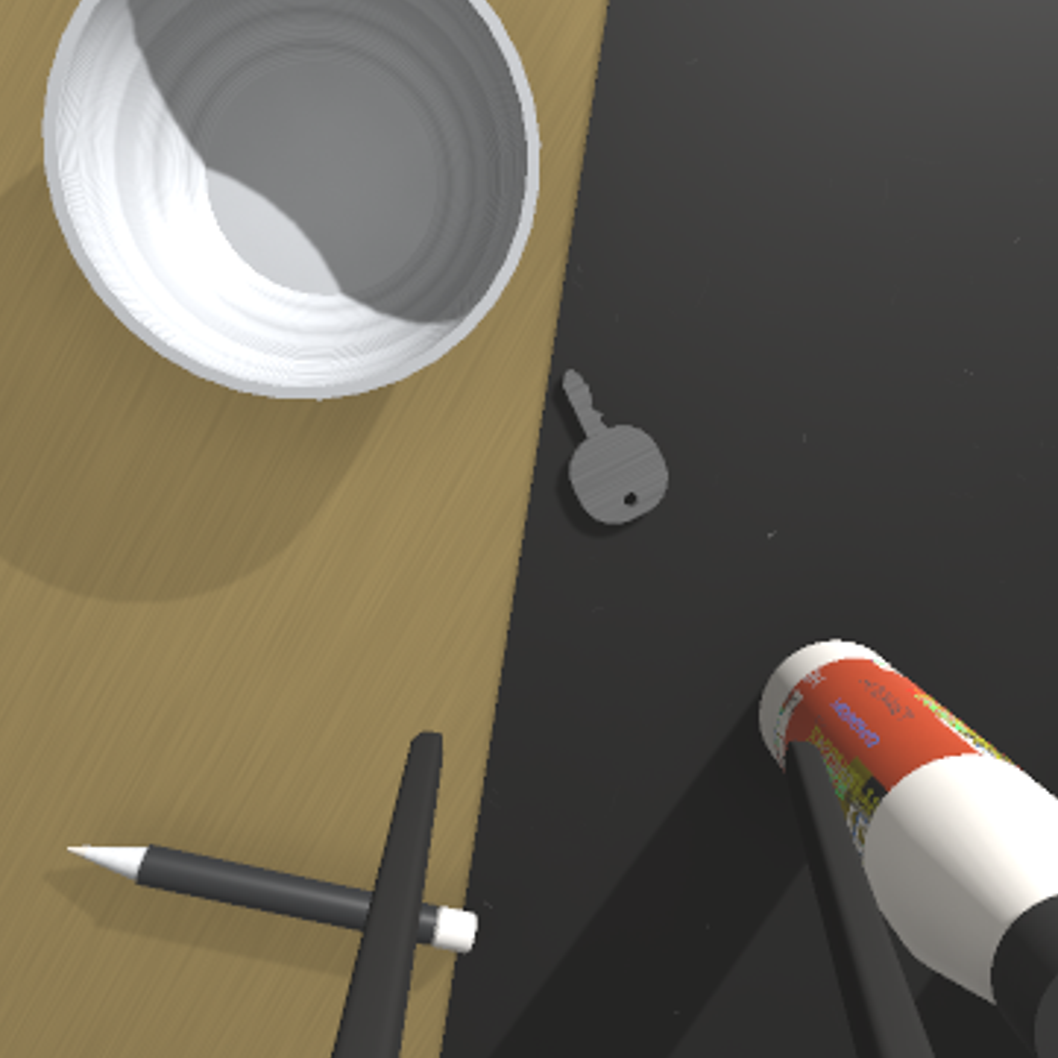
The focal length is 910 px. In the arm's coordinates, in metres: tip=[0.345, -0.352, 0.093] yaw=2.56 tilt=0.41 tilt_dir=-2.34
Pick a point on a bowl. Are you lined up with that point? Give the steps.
Bowl: at (291, 148)
Spot straight below the gripper: (558, 576)
Gap right in the image ≈ -0.074 m
Gap up in the image ≈ 0.116 m
Image right, in the arm's axes = (cos(yaw), sin(yaw)) = (cos(2.56), sin(2.56)) = (-0.836, 0.549)
Image up, in the arm's axes = (-sin(yaw), cos(yaw)) = (-0.549, -0.836)
Move = gap right × image right + gap up × image up = -0.074 × (-0.836, 0.549) + 0.116 × (-0.549, -0.836) = (-0.002, -0.138) m
Target = tip + move = (0.345, -0.352) + (-0.002, -0.138) = (0.343, -0.490) m
Length of the move = √((-0.002)² + (-0.138)²) = 0.138 m
Lined up (within 0.02 m)? 0.138 ≥ 0.02, so no
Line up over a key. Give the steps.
Key: at (613, 461)
Spot straight below the gripper: (558, 576)
Gap right in the image ≈ 0.015 m
Gap up in the image ≈ 0.034 m
Image right, in the arm's axes = (cos(yaw), sin(yaw)) = (cos(2.56), sin(2.56)) = (-0.836, 0.549)
Image up, in the arm's axes = (-sin(yaw), cos(yaw)) = (-0.549, -0.836)
Move = gap right × image right + gap up × image up = 0.015 × (-0.836, 0.549) + 0.034 × (-0.549, -0.836) = (-0.031, -0.020) m
Target = tip + move = (0.345, -0.352) + (-0.031, -0.020) = (0.314, -0.372) m
Length of the move = √((-0.031)² + (-0.020)²) = 0.037 m
Lined up already (within 0.02 m)? 0.037 ≥ 0.02, so no
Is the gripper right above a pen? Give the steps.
Pen: at (271, 892)
Spot straight below the gripper: (558, 576)
Gap right in the image ≈ -0.082 m
Gap up in the image ≈ -0.091 m
Image right, in the arm's axes = (cos(yaw), sin(yaw)) = (cos(2.56), sin(2.56)) = (-0.836, 0.549)
Image up, in the arm's axes = (-sin(yaw), cos(yaw)) = (-0.549, -0.836)
Move = gap right × image right + gap up × image up = -0.082 × (-0.836, 0.549) + (-0.091) × (-0.549, -0.836) = (0.119, 0.031) m
Target = tip + move = (0.345, -0.352) + (0.119, 0.031) = (0.464, -0.321) m
Length of the move = √(0.119² + 0.031²) = 0.123 m
Lined up (within 0.02 m)? 0.123 ≥ 0.02, so no
